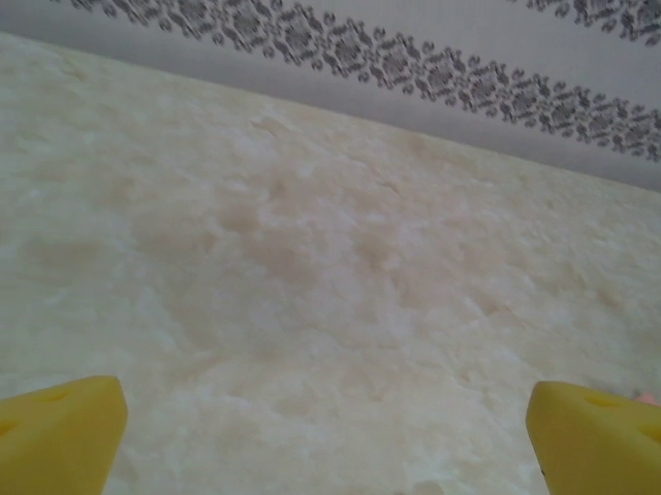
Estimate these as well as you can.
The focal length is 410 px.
In this picture, how far from the camera is pixel (284, 96)?
I'd say 52.9 cm.
Find the depth of pixel (95, 286).
31.8 cm.
Which has the larger distance to the camera, pixel (334, 74) or pixel (304, 322)?
Pixel (334, 74), I'd say.
please estimate depth for pixel (536, 436)
About 9.1 cm.
